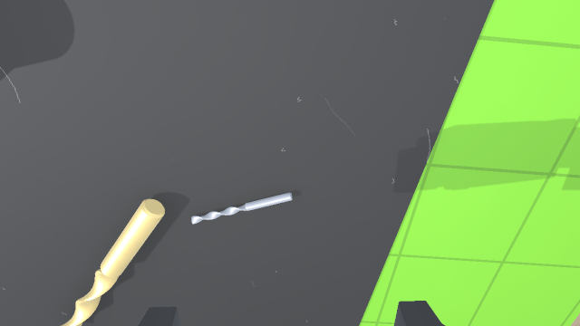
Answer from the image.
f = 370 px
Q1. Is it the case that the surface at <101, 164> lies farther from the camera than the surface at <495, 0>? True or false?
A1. True.

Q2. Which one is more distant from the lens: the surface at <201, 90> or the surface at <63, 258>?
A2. The surface at <63, 258>.

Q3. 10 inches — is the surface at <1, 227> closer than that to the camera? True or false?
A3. True.

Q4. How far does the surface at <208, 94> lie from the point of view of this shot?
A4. 6.2 inches.

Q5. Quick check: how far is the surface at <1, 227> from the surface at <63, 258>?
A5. 1.3 inches.

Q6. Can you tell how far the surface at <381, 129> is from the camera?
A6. 6.5 inches.

